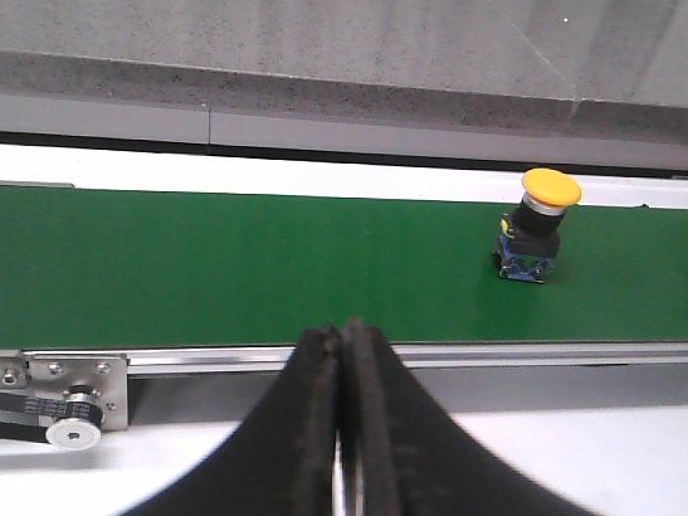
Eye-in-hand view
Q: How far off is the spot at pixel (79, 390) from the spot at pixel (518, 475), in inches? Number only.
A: 12.9
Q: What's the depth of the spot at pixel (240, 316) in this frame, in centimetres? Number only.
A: 37.3
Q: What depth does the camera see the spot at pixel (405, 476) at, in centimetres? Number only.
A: 6.8
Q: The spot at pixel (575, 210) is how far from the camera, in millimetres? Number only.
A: 513
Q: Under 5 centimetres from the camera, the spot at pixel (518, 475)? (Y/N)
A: N
